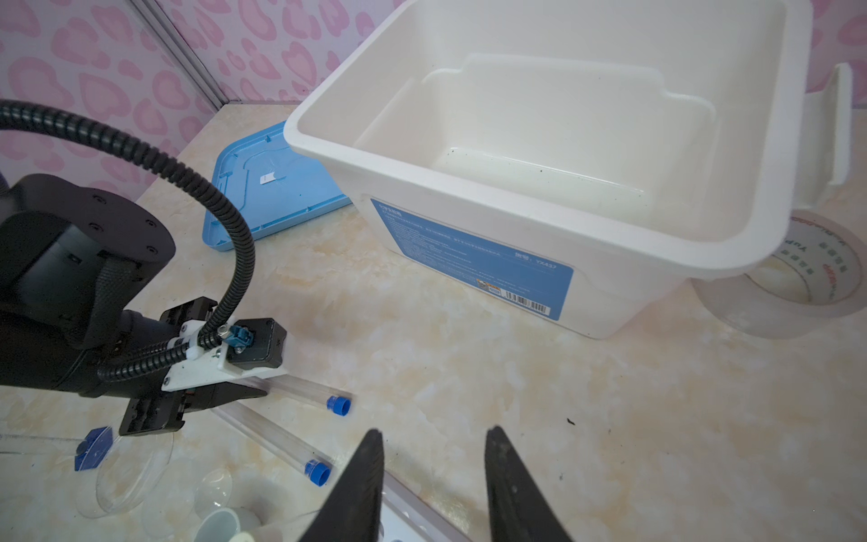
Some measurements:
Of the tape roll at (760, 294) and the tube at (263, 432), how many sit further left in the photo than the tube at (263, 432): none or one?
none
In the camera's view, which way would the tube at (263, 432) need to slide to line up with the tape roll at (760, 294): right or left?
right
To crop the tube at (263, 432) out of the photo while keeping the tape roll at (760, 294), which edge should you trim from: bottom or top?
bottom
